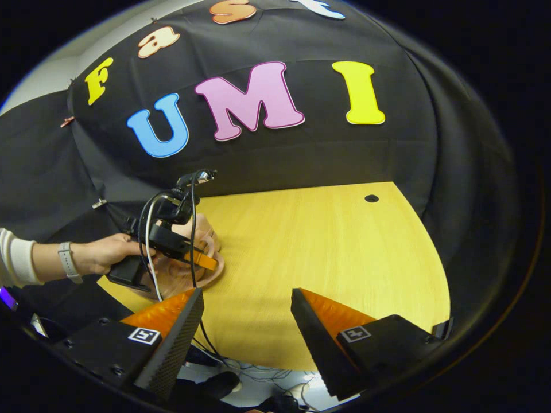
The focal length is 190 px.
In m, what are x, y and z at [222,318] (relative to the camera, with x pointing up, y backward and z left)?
(-0.307, -0.349, 0.112)

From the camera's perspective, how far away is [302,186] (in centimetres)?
79.4

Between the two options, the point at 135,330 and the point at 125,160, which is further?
the point at 125,160

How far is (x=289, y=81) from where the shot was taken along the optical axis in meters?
0.491

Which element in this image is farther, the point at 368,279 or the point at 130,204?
the point at 130,204

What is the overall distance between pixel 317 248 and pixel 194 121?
0.695 meters

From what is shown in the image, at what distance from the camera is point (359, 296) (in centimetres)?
35.1

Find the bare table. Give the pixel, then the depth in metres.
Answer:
[333,246], 0.509 metres

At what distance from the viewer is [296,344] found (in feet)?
0.890

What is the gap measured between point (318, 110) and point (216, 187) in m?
0.612

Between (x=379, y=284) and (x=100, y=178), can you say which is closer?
(x=379, y=284)

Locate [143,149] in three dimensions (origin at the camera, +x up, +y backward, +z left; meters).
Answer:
(0.332, -0.693, 0.634)

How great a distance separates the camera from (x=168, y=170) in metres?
0.785

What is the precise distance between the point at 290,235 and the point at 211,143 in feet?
1.685

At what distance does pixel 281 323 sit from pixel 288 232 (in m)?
0.335

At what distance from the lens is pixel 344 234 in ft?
1.787

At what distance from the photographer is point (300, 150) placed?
67.6cm

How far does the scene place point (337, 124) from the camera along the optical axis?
58.0 centimetres

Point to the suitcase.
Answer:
(172, 282)
